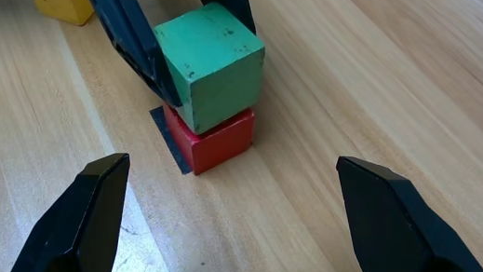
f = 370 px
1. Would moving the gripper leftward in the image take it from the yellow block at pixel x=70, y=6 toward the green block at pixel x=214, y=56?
no
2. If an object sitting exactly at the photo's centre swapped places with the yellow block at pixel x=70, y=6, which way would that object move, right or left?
left
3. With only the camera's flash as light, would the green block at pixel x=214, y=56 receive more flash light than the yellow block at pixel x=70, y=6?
yes
